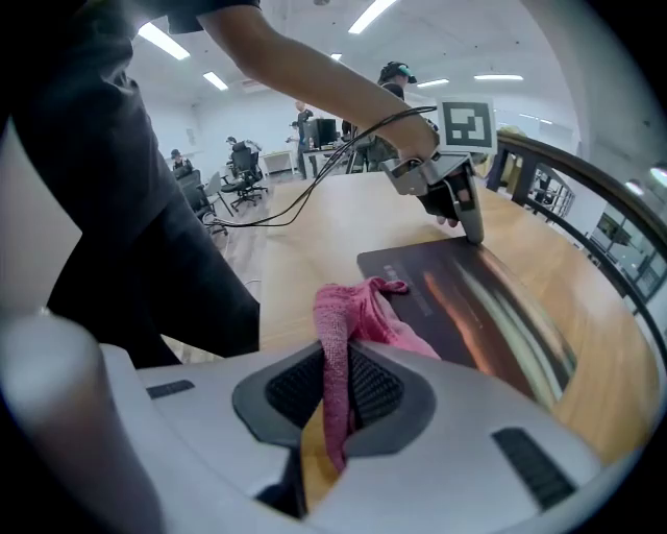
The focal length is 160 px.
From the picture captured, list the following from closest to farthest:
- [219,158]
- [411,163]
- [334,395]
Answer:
1. [334,395]
2. [411,163]
3. [219,158]

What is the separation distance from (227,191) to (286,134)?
2.725 m

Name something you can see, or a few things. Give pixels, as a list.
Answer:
- pink knitted cloth (360, 313)

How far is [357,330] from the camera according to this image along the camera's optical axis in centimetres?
10.5

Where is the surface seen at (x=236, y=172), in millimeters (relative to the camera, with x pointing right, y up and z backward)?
(-1894, 1679, -2370)

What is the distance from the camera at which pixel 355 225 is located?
24.8cm

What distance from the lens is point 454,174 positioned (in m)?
0.153

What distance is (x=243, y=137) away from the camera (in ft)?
10.515

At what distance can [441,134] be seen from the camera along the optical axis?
0.127 meters

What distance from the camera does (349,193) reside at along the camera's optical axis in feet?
1.181

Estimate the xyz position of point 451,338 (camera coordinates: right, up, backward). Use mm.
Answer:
(95, -63, -107)

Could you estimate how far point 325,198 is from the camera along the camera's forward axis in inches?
13.64

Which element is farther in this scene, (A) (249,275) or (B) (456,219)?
(A) (249,275)

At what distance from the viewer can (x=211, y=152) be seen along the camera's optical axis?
120.96 inches

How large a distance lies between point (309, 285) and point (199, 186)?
2.219m

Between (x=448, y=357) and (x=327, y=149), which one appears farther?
(x=327, y=149)

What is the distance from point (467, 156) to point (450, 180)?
0.127 feet
